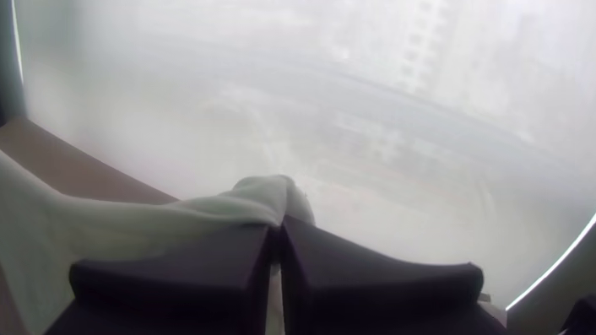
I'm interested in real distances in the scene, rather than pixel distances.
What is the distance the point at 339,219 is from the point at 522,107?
43.6 cm

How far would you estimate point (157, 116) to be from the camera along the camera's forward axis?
60.5 cm

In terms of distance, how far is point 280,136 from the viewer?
0.555 metres

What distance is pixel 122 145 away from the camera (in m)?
0.680

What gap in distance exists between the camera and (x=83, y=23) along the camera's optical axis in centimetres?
51.0

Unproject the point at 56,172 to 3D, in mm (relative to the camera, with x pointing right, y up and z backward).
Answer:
(-476, -20, -429)

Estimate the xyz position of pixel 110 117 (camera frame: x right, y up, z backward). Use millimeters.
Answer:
(-498, 126, -647)

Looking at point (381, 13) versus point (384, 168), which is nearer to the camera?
point (381, 13)

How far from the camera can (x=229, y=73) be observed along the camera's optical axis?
0.513m

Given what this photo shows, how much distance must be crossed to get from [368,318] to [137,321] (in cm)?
3.6

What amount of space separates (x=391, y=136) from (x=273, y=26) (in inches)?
11.02

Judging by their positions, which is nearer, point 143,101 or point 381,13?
point 381,13

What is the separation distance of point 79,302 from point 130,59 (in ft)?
2.184

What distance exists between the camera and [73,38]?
0.540 m

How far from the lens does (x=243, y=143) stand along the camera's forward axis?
22.96 inches

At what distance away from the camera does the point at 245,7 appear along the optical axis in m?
0.440

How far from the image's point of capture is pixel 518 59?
1.178ft

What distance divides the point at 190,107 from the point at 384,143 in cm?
39.6

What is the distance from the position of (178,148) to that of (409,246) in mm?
573

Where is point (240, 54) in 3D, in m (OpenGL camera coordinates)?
(-0.103, 0.204, -0.489)
